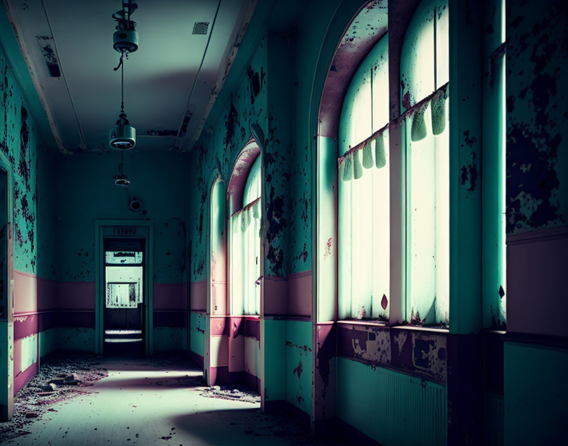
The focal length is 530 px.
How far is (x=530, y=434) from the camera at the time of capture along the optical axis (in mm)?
1923

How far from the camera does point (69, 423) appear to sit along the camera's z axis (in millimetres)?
4742

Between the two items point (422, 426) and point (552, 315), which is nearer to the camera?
point (552, 315)

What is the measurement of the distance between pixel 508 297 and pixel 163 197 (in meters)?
8.86

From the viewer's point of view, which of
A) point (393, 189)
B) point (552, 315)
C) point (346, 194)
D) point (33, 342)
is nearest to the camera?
point (552, 315)

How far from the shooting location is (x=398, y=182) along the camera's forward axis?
10.9ft

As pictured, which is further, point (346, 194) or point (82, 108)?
point (82, 108)

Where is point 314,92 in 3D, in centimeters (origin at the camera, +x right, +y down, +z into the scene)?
(25, -111, 446)

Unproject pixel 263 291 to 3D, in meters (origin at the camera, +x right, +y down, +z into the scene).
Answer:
(-0.20, 0.66, 5.02)

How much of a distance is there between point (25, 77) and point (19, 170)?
1155mm

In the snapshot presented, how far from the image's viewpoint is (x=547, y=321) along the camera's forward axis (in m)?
1.89

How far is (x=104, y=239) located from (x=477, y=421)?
9312mm

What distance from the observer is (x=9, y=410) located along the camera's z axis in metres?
4.91

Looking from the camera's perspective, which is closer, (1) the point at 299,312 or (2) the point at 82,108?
(1) the point at 299,312

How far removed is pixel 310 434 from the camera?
4105 mm

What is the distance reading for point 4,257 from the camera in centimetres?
505

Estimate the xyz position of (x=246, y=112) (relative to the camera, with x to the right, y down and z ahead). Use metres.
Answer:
(-0.43, -1.28, 6.09)

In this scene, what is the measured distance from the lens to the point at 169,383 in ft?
22.8

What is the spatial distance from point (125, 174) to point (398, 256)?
7.93 meters

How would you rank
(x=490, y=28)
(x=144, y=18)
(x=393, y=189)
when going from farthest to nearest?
(x=144, y=18) → (x=393, y=189) → (x=490, y=28)

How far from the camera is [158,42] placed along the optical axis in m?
5.78

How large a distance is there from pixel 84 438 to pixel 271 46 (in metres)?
3.86

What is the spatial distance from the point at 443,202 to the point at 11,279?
164 inches
